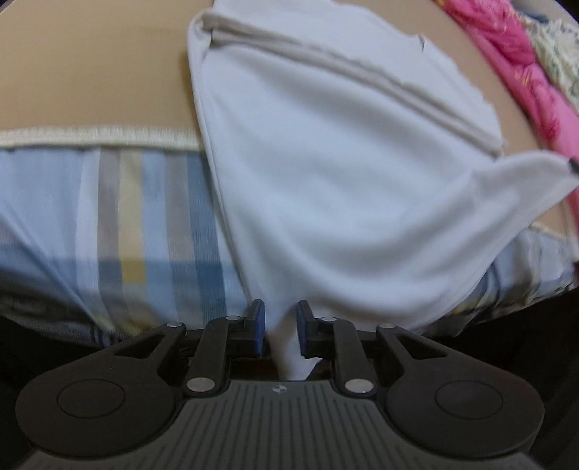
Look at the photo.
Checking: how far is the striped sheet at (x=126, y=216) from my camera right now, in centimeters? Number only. 14.7
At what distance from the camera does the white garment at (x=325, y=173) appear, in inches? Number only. 7.0
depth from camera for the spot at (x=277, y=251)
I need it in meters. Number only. 0.160
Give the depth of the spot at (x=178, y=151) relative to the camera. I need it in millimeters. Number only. 166
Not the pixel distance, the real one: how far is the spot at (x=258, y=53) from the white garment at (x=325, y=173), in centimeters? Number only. 11.2
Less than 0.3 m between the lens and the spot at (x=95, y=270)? yes
